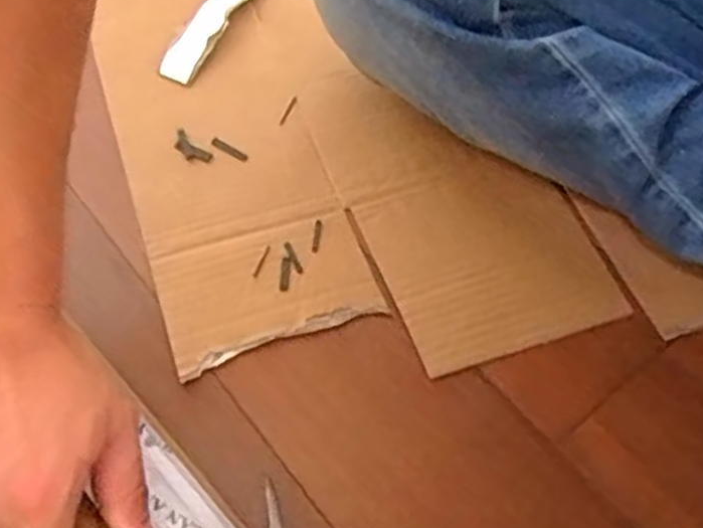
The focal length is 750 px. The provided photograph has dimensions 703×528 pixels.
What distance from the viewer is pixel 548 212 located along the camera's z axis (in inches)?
19.99

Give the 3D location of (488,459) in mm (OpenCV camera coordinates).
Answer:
(74, 106, 417)

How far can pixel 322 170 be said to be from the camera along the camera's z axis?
516 millimetres

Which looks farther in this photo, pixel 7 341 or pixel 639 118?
pixel 639 118

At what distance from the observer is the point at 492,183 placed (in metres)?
0.521

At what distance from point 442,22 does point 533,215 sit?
150mm

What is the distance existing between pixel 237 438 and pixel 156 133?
8.87 inches

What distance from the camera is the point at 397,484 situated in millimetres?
412

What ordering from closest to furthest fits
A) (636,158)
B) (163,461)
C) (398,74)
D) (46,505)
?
(46,505) < (163,461) < (636,158) < (398,74)

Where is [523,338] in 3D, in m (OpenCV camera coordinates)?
(0.103, 0.044, 0.457)

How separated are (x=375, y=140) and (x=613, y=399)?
0.230 metres

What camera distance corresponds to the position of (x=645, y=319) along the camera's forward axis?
0.466 meters

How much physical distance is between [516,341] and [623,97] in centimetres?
15.2

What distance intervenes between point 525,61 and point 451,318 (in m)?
0.156

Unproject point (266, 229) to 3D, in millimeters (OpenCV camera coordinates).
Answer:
(-55, -22, 486)

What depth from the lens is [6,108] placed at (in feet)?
0.920

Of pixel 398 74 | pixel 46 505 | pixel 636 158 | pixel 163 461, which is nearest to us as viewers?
pixel 46 505

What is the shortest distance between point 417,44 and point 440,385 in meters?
0.202

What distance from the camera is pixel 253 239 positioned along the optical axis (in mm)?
481

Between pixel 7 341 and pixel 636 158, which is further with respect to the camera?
pixel 636 158

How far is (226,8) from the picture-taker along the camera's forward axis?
0.574m

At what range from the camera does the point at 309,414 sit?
429mm

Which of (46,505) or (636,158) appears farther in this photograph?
(636,158)
